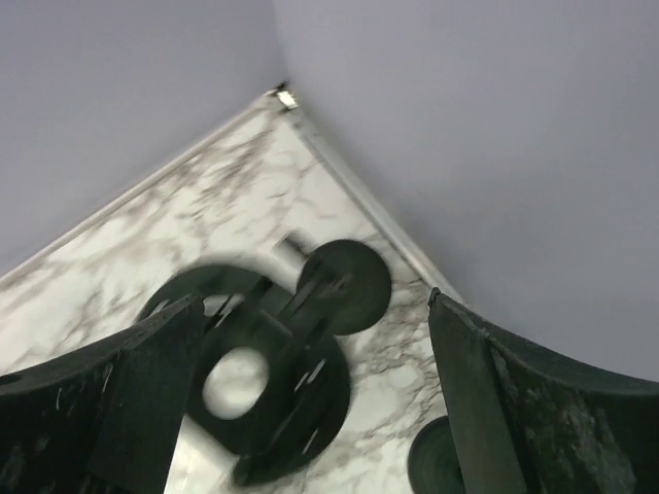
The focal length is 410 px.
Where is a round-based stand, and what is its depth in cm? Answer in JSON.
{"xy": [353, 292], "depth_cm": 46.8}
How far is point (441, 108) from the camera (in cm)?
31.4
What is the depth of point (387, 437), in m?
0.446
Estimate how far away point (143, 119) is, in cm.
44.1
